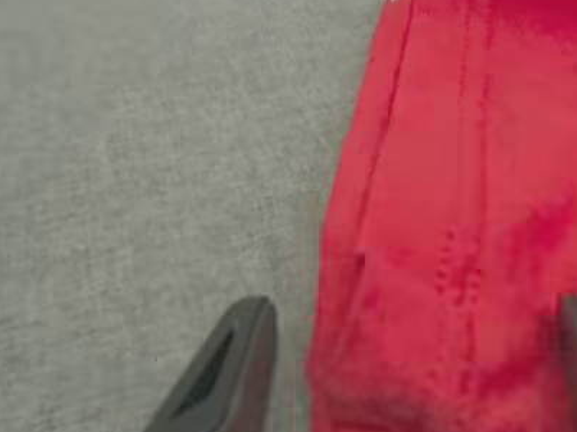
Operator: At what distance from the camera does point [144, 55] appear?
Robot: It's about 181 mm away.
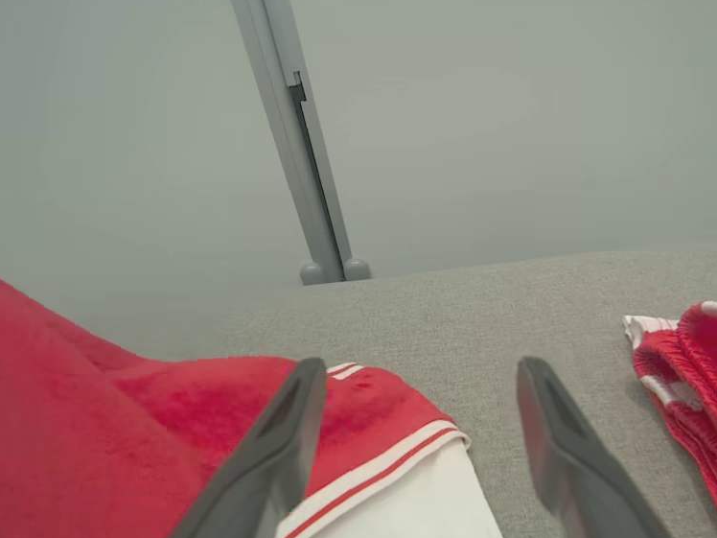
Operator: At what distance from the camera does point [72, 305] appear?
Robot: It's about 862 mm away.
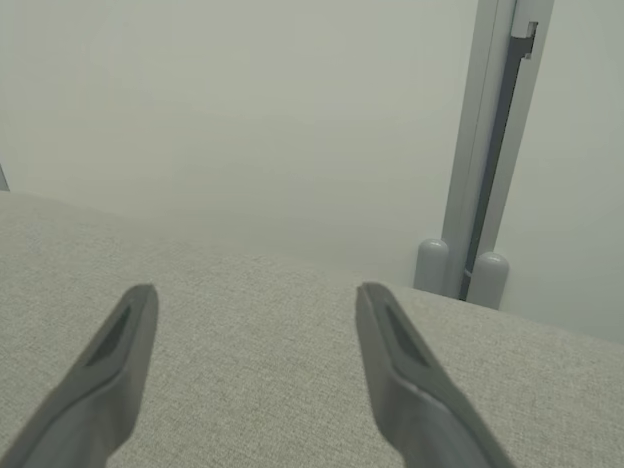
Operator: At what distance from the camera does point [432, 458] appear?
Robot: It's about 72 mm away.
